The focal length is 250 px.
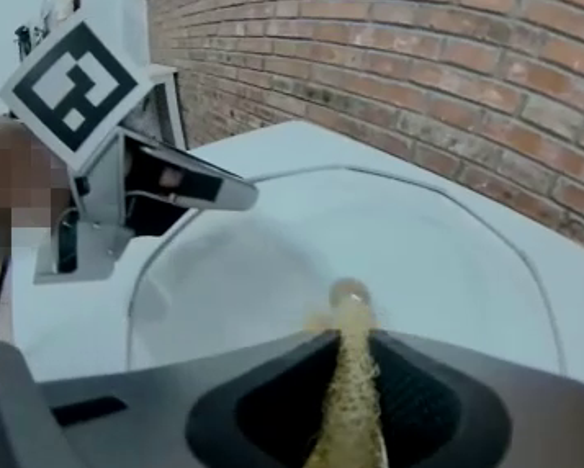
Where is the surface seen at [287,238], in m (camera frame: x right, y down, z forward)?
(-0.006, 0.005, 0.300)

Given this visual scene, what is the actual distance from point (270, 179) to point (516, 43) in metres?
0.49

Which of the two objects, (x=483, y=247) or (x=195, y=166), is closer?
(x=195, y=166)

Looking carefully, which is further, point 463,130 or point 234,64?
point 234,64

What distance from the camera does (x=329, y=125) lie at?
0.66m

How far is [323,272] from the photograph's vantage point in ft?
0.86

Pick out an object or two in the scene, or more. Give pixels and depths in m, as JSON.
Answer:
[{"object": "thin yellow scrubbing sponge", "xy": [342, 416], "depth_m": 0.092}]

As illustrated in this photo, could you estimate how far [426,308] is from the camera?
21.8 cm

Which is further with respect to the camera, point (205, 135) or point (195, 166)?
point (205, 135)

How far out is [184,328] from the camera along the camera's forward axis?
23.3 centimetres

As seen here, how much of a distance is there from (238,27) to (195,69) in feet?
1.64

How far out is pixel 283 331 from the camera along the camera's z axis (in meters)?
0.23

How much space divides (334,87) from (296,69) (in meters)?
0.16

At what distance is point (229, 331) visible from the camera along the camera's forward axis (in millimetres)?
230

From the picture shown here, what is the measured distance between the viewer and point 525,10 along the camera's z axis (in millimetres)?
188

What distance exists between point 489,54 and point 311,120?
512 millimetres

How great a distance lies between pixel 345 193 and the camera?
1.169 ft

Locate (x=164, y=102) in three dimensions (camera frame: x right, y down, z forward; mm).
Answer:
(-1013, -955, 1710)
